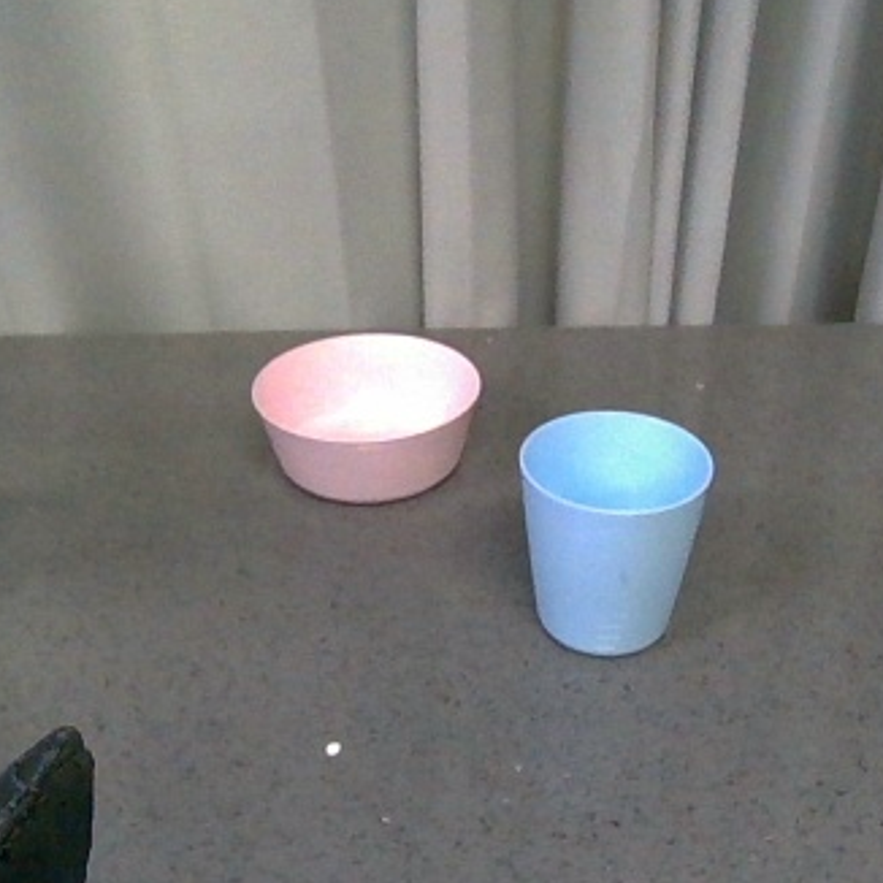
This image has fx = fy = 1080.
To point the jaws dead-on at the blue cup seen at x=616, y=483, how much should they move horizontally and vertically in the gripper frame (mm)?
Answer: 66mm right, 159mm down
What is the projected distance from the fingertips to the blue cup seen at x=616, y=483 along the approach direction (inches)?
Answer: 13.5in
